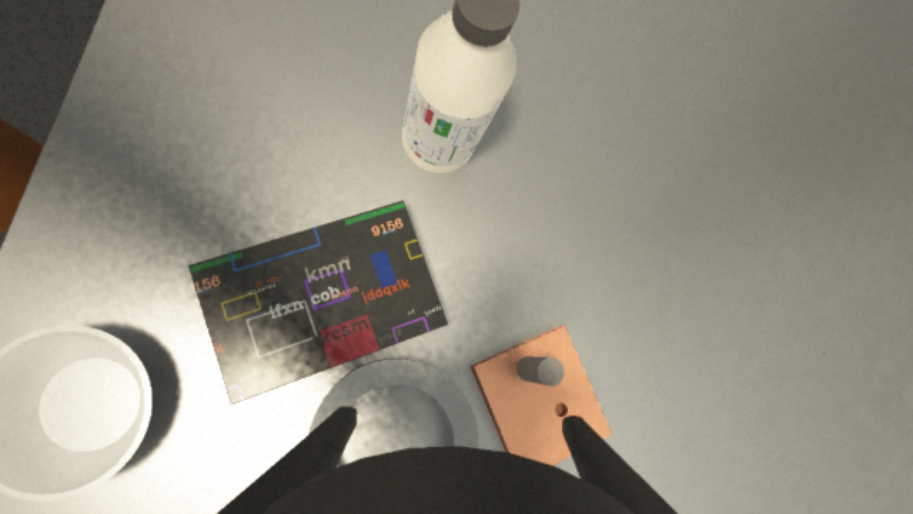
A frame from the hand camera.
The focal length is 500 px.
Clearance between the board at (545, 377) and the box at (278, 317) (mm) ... 34
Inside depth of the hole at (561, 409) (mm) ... 9
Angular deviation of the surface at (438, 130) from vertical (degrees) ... 0
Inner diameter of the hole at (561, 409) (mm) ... 9
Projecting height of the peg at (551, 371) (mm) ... 44
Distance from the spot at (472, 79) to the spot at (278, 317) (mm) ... 186
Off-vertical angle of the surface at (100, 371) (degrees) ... 90
